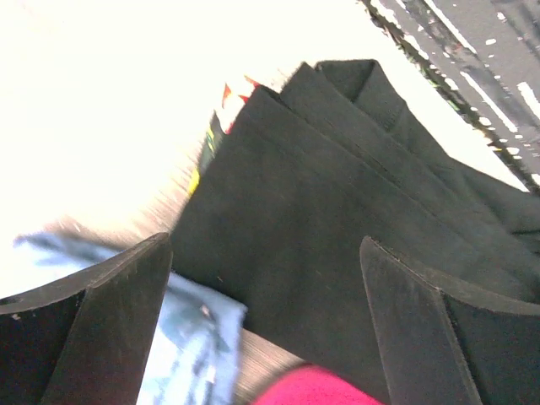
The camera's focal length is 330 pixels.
<question>Determine whether the black garment near <306, 177> is positioned to the right of the gripper in the frame. (yes/no)</question>
<answer>yes</answer>
<question>If the hand keeps moving straight where it points, how far until the fingertips are level with the black garment near <306, 177>? In cm, please.</question>
<answer>4.6 centimetres</answer>
